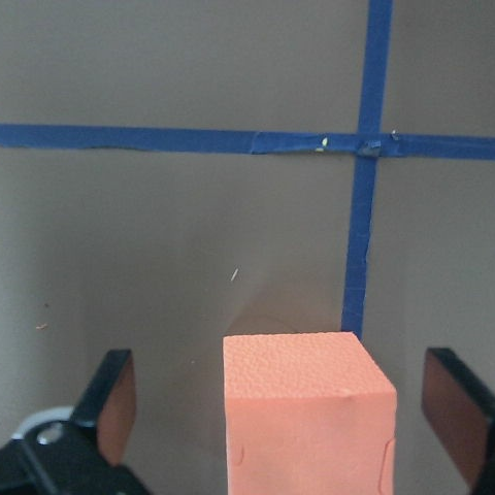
How far should the hand move laterally to line up with the orange block at (310, 402)?
Answer: 1.2 centimetres to the right.
